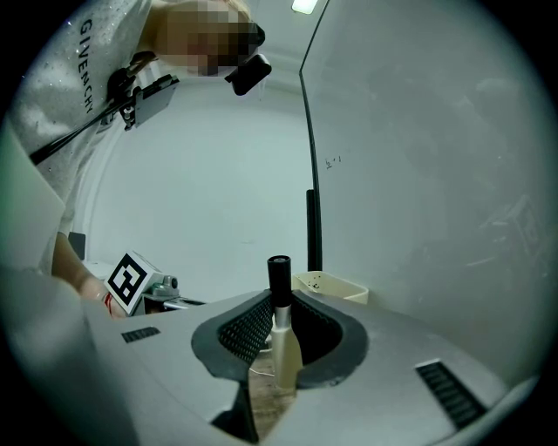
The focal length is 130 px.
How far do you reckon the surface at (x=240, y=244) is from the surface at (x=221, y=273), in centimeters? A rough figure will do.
35 cm
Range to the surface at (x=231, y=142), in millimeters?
1136 mm
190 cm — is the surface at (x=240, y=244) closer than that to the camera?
yes
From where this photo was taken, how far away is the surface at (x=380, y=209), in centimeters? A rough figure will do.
12 cm
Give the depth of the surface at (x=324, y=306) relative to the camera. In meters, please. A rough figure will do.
0.07 m
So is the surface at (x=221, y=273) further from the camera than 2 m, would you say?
no
